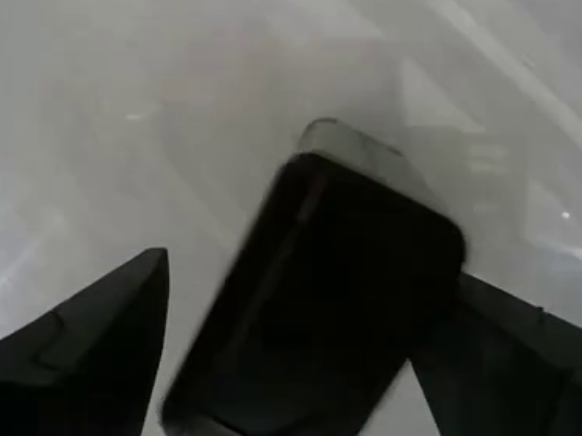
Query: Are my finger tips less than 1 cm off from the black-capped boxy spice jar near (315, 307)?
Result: No.
